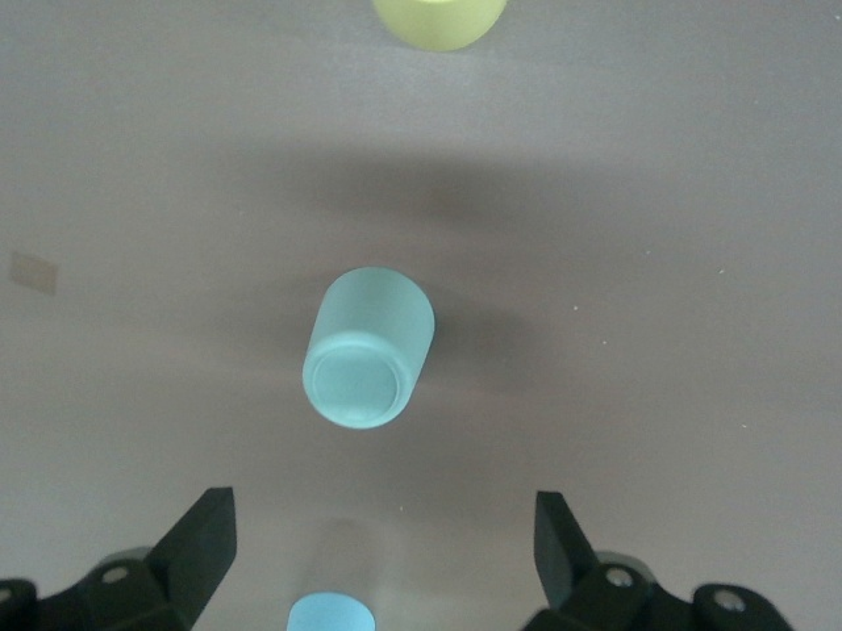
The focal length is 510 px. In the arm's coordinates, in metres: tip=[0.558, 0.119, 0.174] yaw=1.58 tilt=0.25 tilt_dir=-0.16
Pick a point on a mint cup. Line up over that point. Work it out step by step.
Mint cup: pixel (370, 345)
Going straight down, the gripper lands at: (409, 366)
Error right in the image ≈ -0.019 m
Error up in the image ≈ 0.012 m
Image right, in the arm's axes = (cos(yaw), sin(yaw)) = (cos(1.58), sin(1.58)) = (-0.009, 1.000)
Image up, in the arm's axes = (-sin(yaw), cos(yaw)) = (-1.000, -0.009)
Move = error right × image right + error up × image up = -0.019 × (-0.009, 1.000) + 0.012 × (-1.000, -0.009) = (-0.012, -0.019) m
Target = tip + move = (0.558, 0.119) + (-0.012, -0.019) = (0.546, 0.100) m
Length of the move = √((-0.012)² + (-0.019)²) = 0.022 m
Lined up before the move (within 0.02 m)? 0.022 ≥ 0.02, so no
